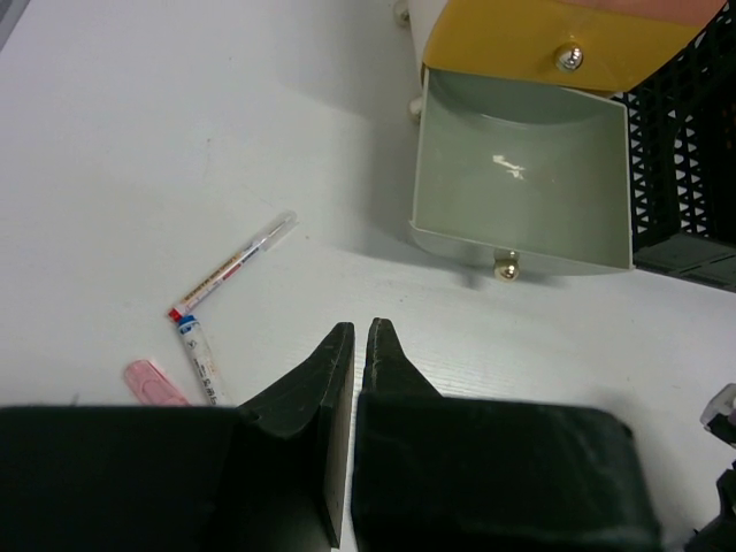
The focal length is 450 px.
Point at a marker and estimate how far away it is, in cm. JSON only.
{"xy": [282, 224], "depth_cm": 39.5}
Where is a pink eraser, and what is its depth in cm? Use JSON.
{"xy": [146, 382], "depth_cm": 32.6}
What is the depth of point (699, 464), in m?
0.45
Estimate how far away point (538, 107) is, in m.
0.45
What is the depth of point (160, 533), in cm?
3.6
